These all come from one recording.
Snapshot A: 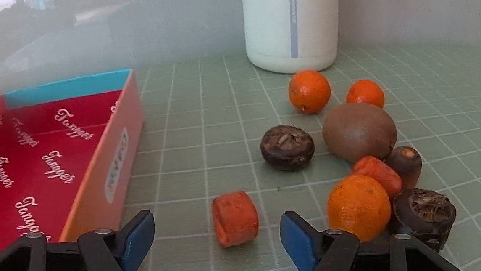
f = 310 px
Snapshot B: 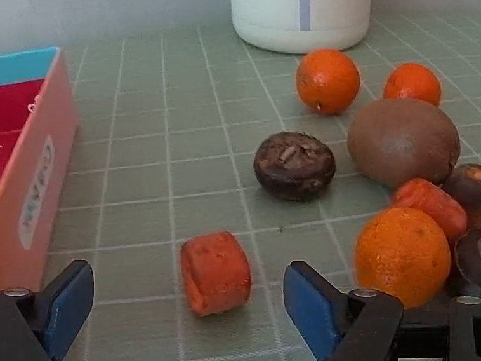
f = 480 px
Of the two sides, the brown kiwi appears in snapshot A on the right.
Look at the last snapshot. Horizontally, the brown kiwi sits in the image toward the right.
